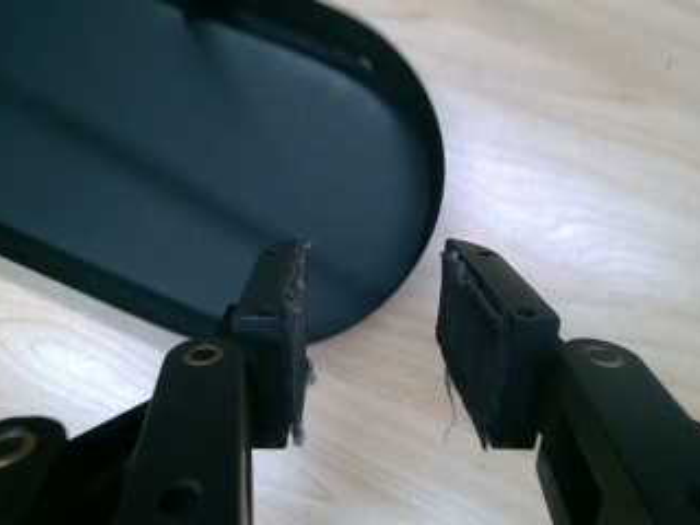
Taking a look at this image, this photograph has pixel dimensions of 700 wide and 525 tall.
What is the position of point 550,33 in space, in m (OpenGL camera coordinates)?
(0.099, 0.114, -0.238)

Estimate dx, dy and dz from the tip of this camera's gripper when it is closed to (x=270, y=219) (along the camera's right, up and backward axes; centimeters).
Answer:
(-4.3, 2.6, -10.9)

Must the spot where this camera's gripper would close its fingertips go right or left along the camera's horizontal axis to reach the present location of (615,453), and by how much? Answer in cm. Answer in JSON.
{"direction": "right", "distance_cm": 2.5}

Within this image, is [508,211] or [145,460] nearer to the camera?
[145,460]

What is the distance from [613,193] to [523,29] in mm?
92

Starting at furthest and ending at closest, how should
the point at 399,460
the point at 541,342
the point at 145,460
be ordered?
the point at 399,460 → the point at 541,342 → the point at 145,460

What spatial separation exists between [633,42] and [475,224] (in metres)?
0.123

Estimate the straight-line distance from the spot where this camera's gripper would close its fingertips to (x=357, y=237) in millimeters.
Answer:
109

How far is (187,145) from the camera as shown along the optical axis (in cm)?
22.5

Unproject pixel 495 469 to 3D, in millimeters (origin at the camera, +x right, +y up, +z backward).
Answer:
(64, -91, -210)

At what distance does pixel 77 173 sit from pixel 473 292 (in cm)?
21.0

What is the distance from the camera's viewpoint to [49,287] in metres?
0.218

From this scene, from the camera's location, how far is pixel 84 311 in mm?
217

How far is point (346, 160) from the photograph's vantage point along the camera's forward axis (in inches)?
8.86

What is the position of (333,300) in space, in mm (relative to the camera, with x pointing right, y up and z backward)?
(-8, -17, -217)

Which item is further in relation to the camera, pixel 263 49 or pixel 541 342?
pixel 263 49

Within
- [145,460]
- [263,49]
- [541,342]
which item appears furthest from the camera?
[263,49]

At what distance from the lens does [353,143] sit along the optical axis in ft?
0.742

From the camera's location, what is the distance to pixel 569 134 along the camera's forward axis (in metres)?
0.231

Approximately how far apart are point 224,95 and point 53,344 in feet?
0.466

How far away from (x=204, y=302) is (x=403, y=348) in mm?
93

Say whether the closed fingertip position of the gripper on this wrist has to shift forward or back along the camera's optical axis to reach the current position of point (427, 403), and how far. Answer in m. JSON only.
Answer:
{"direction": "forward", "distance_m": 0.101}

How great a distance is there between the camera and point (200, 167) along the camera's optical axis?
0.735 feet

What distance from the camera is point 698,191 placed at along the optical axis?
0.228 m

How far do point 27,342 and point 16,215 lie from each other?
0.199 ft

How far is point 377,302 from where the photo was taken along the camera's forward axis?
0.711ft
